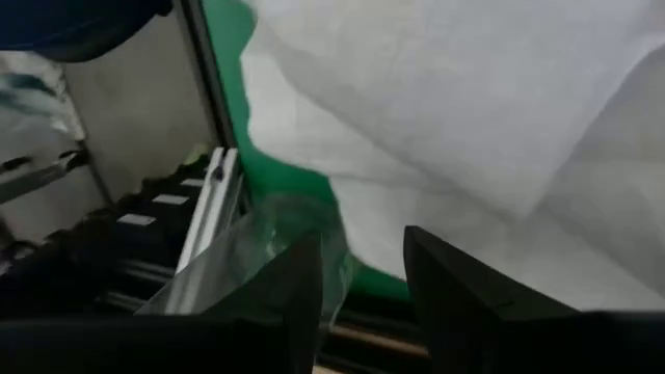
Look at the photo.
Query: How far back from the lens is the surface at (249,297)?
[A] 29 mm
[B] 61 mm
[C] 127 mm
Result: [B] 61 mm
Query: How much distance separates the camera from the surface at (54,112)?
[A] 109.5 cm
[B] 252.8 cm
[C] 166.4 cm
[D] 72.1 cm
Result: [C] 166.4 cm
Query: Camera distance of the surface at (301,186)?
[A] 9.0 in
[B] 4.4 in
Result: [A] 9.0 in
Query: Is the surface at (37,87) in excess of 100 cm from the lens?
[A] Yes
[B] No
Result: [A] Yes
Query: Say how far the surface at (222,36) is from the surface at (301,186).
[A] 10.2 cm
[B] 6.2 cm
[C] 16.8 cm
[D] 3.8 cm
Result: [A] 10.2 cm
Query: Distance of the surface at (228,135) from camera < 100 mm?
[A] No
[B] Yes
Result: [A] No
